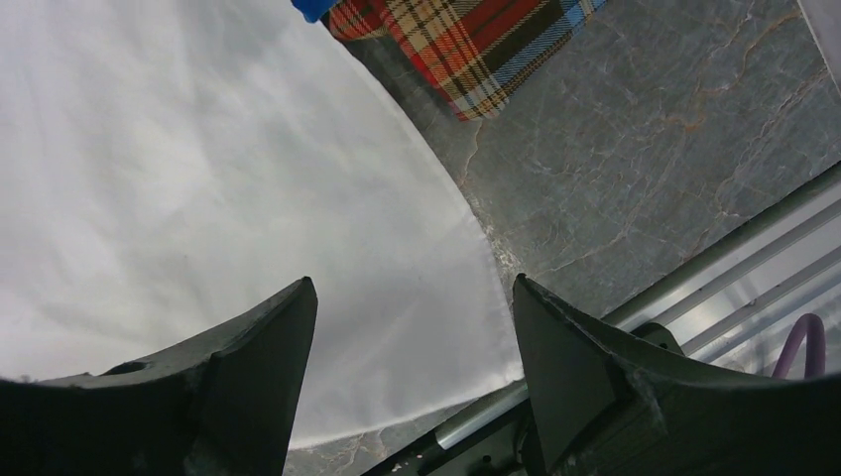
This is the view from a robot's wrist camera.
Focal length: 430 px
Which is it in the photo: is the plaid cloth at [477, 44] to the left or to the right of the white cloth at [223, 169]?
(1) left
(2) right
2
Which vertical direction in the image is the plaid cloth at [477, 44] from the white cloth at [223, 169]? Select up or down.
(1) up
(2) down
1
